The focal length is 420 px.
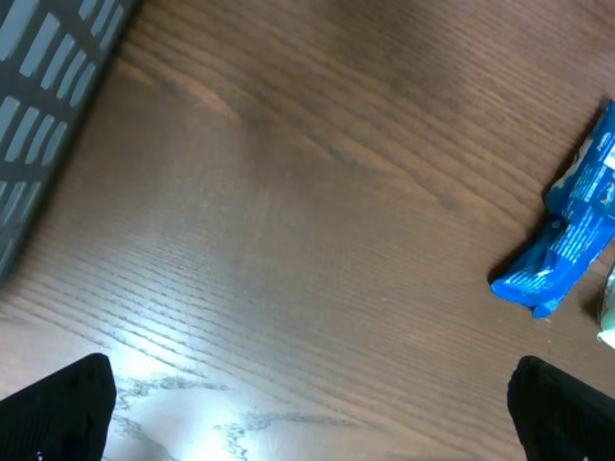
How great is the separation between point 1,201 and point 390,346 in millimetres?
268

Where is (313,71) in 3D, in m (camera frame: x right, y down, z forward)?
(0.004, -0.113, 0.296)

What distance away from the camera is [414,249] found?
31.9 centimetres

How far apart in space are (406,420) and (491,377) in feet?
0.259

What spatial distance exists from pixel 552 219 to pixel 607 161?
0.181ft

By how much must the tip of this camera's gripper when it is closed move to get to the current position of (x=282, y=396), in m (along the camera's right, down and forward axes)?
(-0.018, 0.089, 0.212)

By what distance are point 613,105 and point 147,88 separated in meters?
0.350

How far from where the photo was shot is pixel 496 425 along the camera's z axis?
342mm

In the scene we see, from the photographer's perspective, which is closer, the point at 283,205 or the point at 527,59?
the point at 283,205

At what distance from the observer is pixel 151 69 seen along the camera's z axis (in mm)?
277

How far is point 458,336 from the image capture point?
331 millimetres

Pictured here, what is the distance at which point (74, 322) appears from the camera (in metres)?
0.278

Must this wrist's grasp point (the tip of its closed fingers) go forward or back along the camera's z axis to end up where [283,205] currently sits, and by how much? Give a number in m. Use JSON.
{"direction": "forward", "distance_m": 0.203}

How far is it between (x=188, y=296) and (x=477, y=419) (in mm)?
252

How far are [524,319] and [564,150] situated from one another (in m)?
0.142

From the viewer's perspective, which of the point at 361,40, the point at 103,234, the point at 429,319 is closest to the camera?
the point at 103,234

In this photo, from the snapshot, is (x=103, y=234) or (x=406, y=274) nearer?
(x=103, y=234)

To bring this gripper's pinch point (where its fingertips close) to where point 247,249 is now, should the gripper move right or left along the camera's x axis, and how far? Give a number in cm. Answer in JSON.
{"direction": "left", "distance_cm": 4.1}

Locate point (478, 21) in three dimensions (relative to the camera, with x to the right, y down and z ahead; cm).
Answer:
(13.1, -16.0, 31.6)

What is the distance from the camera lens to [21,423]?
69 millimetres

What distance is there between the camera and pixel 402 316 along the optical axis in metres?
0.321

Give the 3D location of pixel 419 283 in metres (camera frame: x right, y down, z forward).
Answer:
(0.087, 0.041, 0.321)

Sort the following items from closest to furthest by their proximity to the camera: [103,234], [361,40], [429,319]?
1. [103,234]
2. [361,40]
3. [429,319]

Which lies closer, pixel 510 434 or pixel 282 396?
pixel 282 396

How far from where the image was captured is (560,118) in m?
0.335

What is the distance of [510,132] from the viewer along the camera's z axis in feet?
1.072

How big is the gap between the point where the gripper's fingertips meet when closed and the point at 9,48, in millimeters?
174
